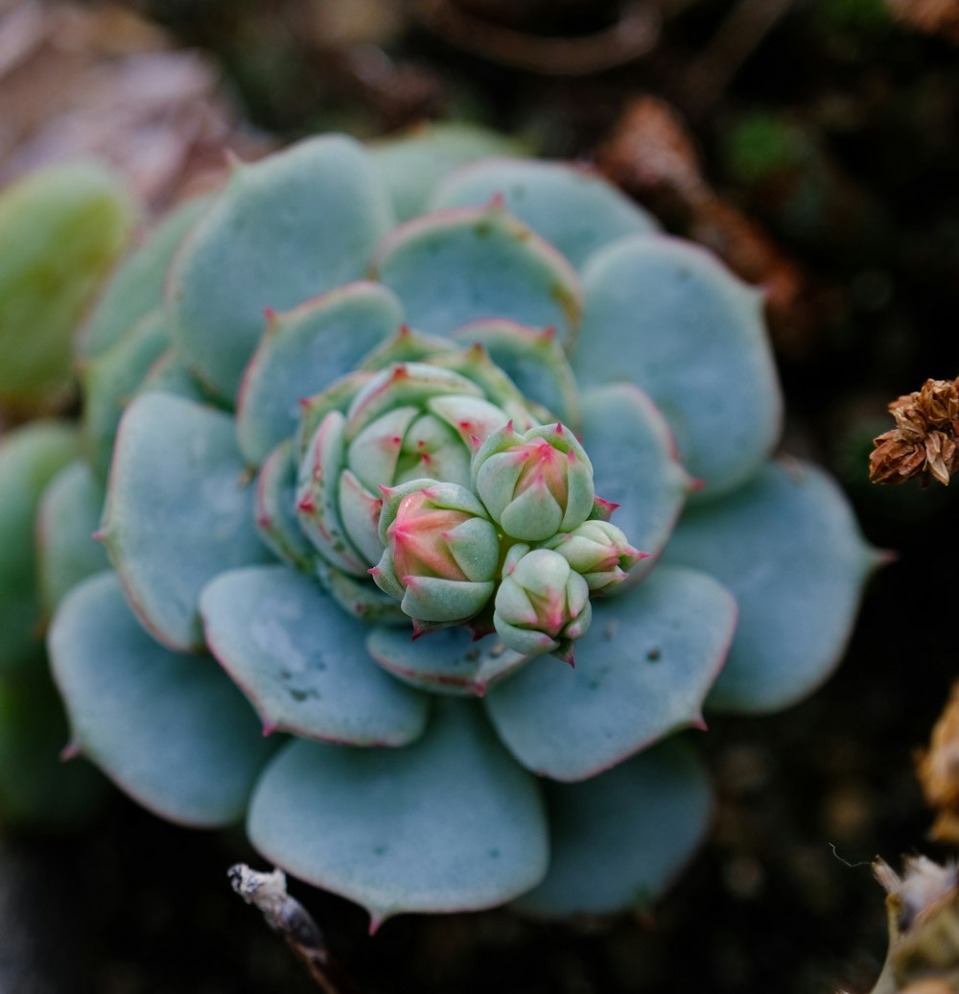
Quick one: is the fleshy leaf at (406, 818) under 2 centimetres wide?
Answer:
no
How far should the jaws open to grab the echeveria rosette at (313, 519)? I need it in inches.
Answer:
3.6 inches
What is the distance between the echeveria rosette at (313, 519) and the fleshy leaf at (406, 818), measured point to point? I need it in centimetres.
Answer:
3.6 centimetres
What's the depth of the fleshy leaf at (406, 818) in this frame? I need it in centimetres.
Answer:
17.6 centimetres
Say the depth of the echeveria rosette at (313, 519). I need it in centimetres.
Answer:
17.3 centimetres
